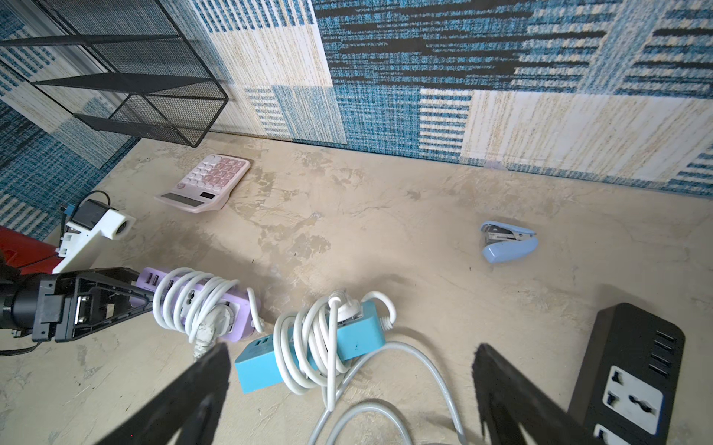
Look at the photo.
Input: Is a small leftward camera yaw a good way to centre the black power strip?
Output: No.
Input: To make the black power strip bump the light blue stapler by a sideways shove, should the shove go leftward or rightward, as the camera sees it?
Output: Leftward.
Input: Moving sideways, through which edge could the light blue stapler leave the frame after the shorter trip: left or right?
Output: Right.
